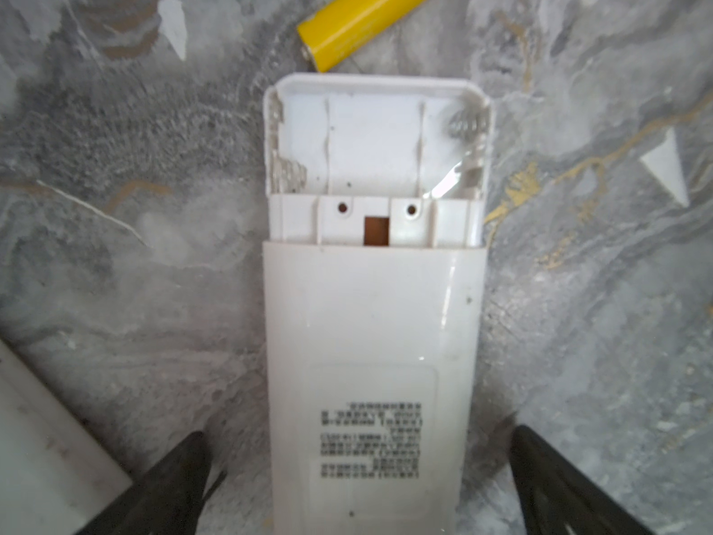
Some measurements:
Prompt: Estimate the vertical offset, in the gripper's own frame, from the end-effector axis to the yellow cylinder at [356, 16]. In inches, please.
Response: up: 4.1 in

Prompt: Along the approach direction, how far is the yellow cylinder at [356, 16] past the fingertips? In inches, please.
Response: 0.9 in

